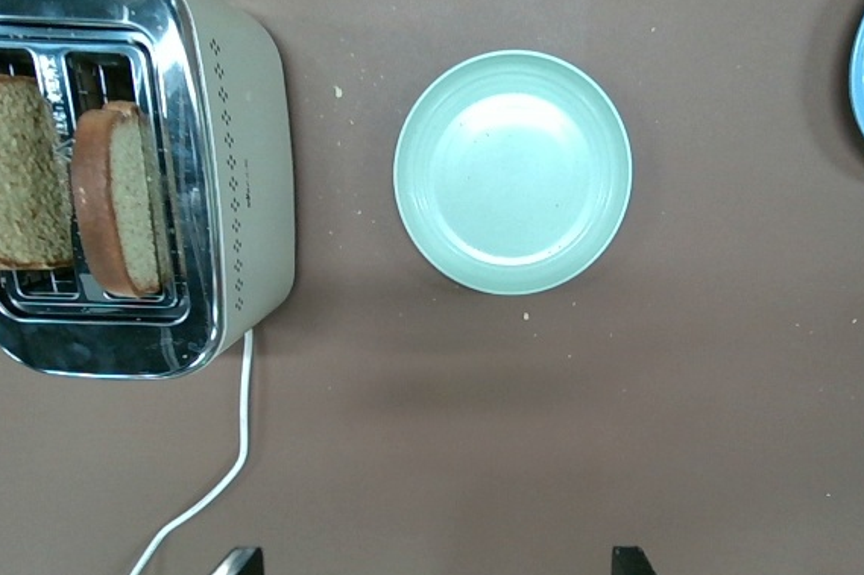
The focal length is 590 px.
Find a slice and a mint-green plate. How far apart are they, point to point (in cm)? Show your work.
Slice: at (28, 194), depth ≈ 33.7 cm
Mint-green plate: at (513, 167), depth ≈ 50.4 cm
Offset in the image plane ≈ 29.8 cm
Depth offset = 50.4 - 33.7 = 16.7 cm
Straight-line distance = sqrt(offset in the image plane^2 + depth offset^2) = sqrt(29.8^2 + 16.7^2) = 34.2 cm
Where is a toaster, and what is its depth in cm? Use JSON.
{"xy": [102, 34], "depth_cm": 31.3}
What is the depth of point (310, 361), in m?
0.565
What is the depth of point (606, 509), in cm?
61.7
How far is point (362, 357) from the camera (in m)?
0.564
